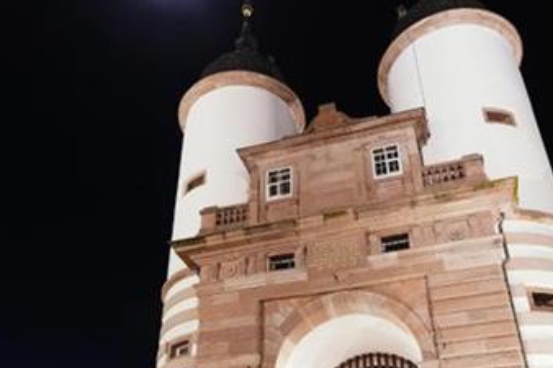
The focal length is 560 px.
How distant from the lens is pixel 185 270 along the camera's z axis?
75.2 ft

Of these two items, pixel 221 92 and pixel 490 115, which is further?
pixel 221 92

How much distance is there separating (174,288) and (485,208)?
12.8 metres

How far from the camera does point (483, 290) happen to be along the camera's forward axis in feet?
48.1

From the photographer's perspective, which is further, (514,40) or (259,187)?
(514,40)

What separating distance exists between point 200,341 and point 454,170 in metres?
9.89

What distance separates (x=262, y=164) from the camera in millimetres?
21456

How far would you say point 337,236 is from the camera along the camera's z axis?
17.4m

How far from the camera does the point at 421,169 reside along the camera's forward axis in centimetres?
1875

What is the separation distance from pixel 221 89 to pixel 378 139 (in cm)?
1170

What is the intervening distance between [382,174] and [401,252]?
4.15 meters

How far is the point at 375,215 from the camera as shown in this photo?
1711 centimetres

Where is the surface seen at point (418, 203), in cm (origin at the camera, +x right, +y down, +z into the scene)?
(435, 61, 1671)

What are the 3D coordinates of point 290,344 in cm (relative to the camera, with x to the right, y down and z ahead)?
(43, 478, 1619)

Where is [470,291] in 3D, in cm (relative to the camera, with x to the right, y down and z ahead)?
(541, 300, 1477)

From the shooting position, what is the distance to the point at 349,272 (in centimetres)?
1649

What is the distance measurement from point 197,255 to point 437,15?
52.4ft

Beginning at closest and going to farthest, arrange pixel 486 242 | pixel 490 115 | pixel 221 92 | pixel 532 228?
pixel 486 242
pixel 532 228
pixel 490 115
pixel 221 92

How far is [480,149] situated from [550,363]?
30.4 feet

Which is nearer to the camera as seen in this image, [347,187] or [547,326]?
[547,326]

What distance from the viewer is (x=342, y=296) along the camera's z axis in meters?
16.3

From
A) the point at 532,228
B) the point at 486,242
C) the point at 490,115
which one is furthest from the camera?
the point at 490,115

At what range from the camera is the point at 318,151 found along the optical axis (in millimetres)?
20831
